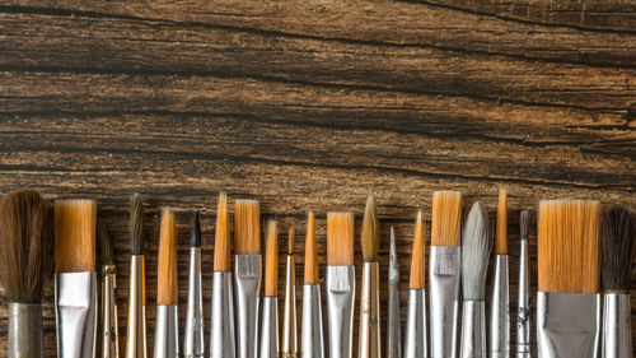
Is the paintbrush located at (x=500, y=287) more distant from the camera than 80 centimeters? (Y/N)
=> N
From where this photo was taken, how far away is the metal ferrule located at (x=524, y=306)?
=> 42.6 centimeters
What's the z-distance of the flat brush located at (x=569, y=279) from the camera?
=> 41.6 centimeters
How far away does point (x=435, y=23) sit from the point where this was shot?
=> 43.6 centimeters
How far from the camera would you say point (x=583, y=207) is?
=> 42.0 centimeters
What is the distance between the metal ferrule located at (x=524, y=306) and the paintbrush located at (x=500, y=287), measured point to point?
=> 1.2 centimeters
